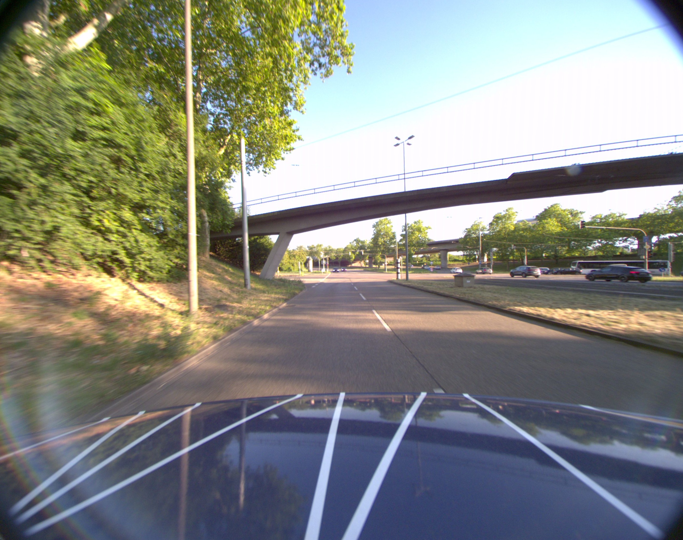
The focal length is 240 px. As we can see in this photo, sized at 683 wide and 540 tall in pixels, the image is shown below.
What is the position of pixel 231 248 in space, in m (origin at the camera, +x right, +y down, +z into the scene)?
(-12.31, -2.63, 26.58)

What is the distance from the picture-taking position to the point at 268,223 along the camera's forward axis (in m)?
19.9

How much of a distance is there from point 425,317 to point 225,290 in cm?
916

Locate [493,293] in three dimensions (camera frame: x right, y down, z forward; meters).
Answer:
(8.58, 1.19, 13.66)

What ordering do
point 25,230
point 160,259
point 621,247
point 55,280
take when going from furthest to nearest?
point 621,247 → point 160,259 → point 55,280 → point 25,230

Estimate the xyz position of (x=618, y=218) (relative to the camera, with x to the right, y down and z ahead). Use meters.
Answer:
(70.82, -13.76, 61.53)

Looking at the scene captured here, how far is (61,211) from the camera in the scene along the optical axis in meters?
5.45

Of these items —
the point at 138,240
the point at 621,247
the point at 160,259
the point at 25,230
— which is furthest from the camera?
the point at 621,247

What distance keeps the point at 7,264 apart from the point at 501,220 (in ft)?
271

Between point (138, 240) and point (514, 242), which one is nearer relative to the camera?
point (138, 240)

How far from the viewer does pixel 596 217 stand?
6356 centimetres

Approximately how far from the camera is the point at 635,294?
12.4 meters

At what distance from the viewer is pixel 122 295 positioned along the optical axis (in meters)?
6.98

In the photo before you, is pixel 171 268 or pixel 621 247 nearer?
pixel 171 268

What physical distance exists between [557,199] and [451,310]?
15.3 meters

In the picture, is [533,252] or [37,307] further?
[533,252]

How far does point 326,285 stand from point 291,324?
1752cm

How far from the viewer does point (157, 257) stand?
8097 mm

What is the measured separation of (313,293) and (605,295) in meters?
16.1

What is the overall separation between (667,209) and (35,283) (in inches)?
3777

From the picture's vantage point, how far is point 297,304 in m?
11.8

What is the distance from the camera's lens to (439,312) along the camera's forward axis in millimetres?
8927

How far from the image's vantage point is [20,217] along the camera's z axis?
5.07 metres
